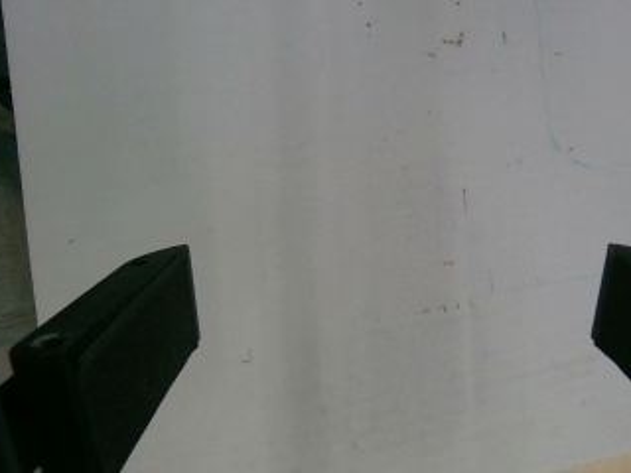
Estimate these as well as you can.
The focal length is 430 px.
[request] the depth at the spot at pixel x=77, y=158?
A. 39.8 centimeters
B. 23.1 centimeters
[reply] B
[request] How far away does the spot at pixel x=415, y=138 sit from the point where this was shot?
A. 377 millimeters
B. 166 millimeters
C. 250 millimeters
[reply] C
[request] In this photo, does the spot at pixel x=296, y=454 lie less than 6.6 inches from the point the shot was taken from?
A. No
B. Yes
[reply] A
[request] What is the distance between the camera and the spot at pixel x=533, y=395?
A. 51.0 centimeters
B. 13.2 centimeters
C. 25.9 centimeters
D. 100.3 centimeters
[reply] C
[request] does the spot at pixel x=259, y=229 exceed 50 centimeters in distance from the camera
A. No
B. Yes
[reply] A
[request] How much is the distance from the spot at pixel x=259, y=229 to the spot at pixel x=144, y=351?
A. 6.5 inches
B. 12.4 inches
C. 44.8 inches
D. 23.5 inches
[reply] A
